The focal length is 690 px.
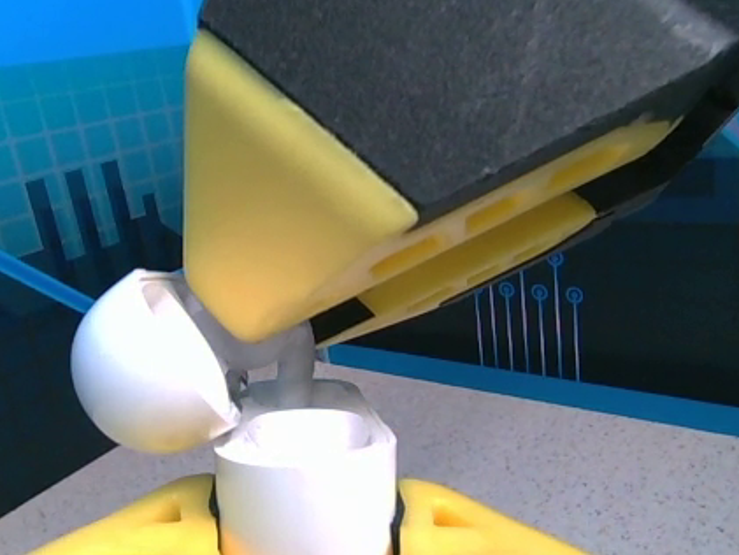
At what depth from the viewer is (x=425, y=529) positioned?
7.5cm

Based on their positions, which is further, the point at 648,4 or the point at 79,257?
the point at 79,257

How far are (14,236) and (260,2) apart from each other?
2.074 feet

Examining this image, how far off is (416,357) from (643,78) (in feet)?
2.645

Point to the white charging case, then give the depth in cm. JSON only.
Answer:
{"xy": [302, 547], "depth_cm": 7.0}

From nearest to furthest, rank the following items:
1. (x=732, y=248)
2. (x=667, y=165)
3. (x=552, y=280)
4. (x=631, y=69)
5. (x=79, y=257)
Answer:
1. (x=631, y=69)
2. (x=667, y=165)
3. (x=732, y=248)
4. (x=79, y=257)
5. (x=552, y=280)

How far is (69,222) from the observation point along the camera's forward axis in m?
0.662

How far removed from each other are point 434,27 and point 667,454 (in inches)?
23.72

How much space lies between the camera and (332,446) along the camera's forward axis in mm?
84

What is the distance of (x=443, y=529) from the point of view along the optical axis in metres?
0.075

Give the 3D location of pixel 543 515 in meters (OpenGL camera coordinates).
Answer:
(0.131, -0.181, -0.535)

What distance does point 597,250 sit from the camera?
0.689 m

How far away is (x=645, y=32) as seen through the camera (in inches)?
2.52

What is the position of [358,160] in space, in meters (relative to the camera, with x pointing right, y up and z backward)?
(-0.001, 0.012, -0.070)

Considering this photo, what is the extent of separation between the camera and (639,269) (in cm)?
67.3

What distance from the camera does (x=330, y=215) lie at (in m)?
0.072

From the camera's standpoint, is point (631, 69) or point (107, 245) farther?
point (107, 245)

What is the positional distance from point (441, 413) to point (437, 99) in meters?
0.655
